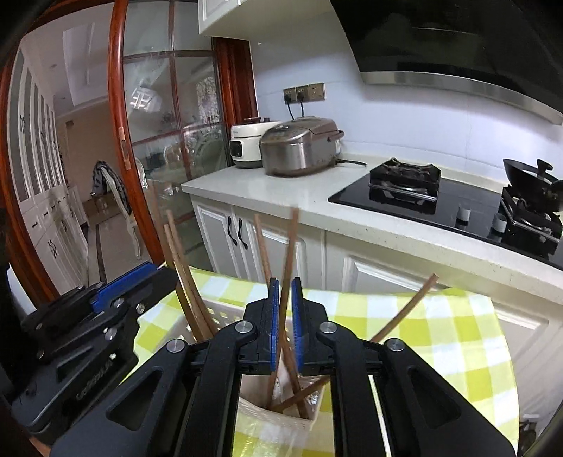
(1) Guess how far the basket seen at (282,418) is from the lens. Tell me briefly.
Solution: 5.1 in or so.
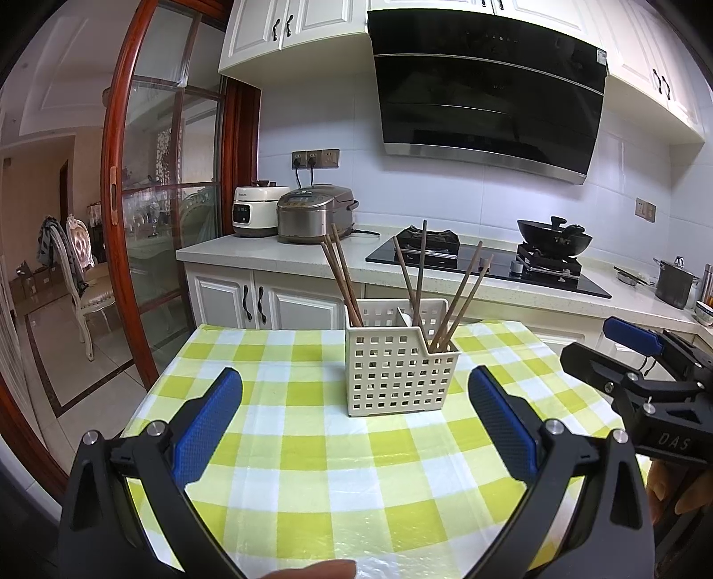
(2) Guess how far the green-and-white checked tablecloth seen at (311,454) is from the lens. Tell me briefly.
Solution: 11.6 in or so.
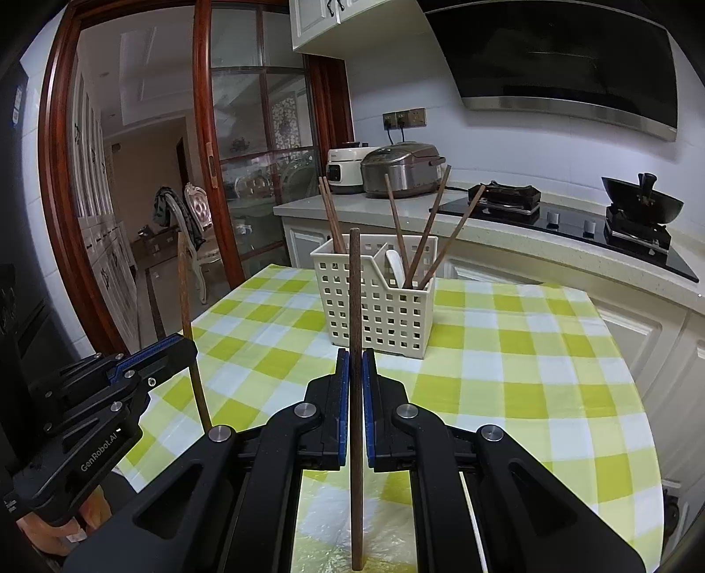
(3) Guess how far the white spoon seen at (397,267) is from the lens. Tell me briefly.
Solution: 14.2 in or so.
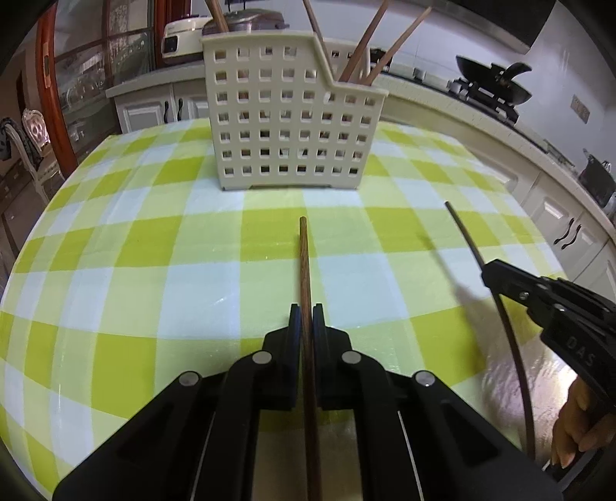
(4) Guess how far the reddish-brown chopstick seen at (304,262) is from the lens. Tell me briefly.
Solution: 6.5 in or so.
